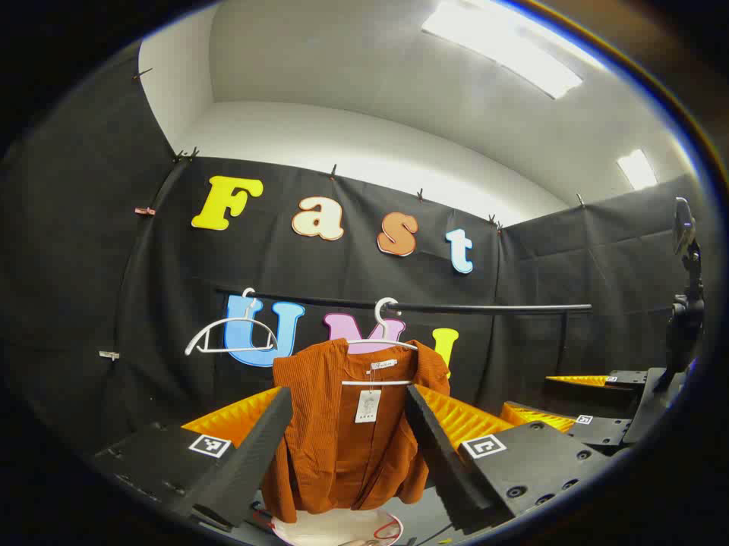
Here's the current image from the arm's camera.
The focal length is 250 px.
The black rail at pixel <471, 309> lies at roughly 38.9 centimeters from the camera.
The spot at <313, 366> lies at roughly 37.3 centimeters from the camera.
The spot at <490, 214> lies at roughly 148.9 centimeters from the camera.
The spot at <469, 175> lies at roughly 202.1 centimeters from the camera.
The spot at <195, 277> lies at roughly 84.0 centimeters from the camera.
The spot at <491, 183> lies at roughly 207.2 centimeters from the camera.
